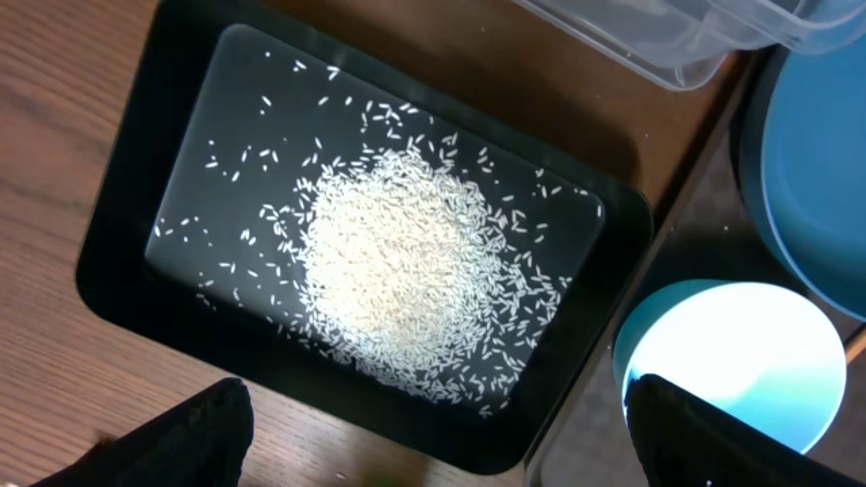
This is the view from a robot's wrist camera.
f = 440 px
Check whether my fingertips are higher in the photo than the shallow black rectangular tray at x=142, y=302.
no

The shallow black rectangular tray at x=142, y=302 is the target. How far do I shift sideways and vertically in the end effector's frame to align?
left by 6.9 in, down by 2.9 in

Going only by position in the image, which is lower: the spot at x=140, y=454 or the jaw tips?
the spot at x=140, y=454

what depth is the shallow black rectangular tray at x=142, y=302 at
10.2 in

